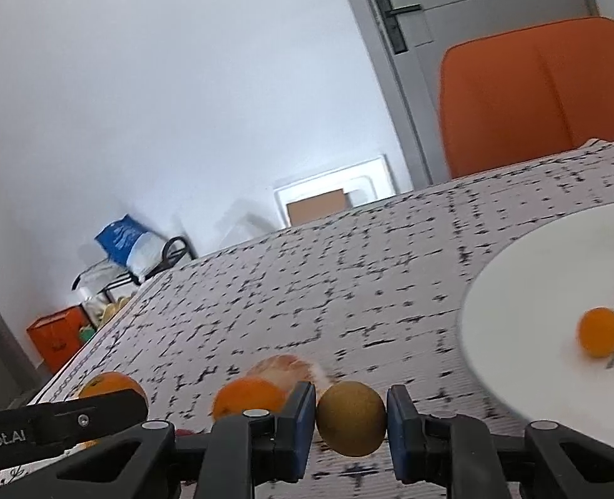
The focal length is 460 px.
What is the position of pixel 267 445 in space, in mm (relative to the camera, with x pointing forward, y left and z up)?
(93, 9, -41)

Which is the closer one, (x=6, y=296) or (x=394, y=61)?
(x=394, y=61)

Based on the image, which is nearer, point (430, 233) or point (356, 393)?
point (356, 393)

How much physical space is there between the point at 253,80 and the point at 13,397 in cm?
223.9

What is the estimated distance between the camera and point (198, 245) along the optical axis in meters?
2.064

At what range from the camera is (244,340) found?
0.356m

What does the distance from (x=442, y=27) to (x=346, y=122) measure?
0.506 meters

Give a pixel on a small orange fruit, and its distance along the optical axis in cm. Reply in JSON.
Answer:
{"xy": [601, 332], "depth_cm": 18.8}

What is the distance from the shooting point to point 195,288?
53.8 cm

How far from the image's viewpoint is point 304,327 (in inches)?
13.48

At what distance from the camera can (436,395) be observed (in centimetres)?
22.9

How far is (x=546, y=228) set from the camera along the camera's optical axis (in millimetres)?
266

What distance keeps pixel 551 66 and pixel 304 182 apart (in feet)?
3.966

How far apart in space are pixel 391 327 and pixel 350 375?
0.154ft

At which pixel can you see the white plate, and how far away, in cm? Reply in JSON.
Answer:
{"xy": [504, 357], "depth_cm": 19.8}

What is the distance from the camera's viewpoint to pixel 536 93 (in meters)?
0.698

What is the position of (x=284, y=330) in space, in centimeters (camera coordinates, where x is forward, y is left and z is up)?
(35.0, 1.7, -6.1)

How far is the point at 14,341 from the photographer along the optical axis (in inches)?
92.64

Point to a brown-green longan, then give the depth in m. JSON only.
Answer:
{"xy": [351, 418], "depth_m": 0.116}
